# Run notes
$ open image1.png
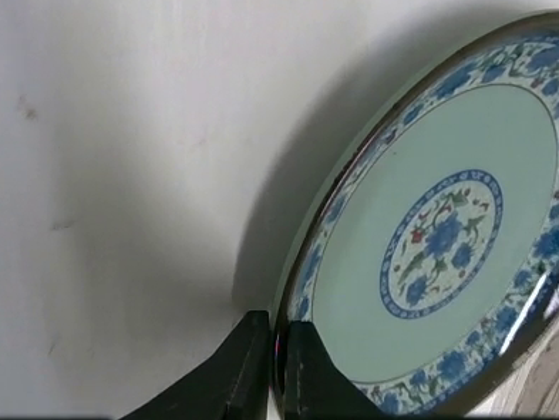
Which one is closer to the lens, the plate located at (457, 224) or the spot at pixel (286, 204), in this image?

the spot at pixel (286, 204)

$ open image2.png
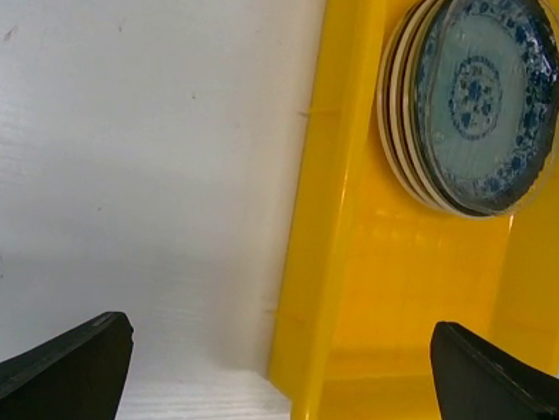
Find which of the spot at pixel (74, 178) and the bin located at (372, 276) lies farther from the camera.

the bin located at (372, 276)

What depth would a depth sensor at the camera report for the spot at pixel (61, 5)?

0.270 meters

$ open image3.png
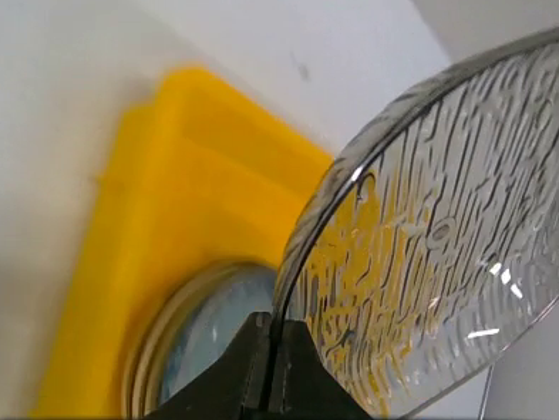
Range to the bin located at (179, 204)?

0.346 meters

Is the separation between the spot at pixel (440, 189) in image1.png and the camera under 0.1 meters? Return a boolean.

false

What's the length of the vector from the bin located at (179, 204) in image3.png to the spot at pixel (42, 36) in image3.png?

0.116 meters

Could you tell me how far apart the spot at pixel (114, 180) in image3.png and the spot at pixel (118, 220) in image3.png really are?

0.030 meters

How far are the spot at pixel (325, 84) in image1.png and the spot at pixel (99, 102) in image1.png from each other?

0.051 meters

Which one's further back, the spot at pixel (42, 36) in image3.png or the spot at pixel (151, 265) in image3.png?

the spot at pixel (151, 265) in image3.png

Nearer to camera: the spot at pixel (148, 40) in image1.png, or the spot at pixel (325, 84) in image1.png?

the spot at pixel (148, 40) in image1.png

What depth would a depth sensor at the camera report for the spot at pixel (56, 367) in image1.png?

0.125 meters

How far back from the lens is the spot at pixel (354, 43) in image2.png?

0.291 meters

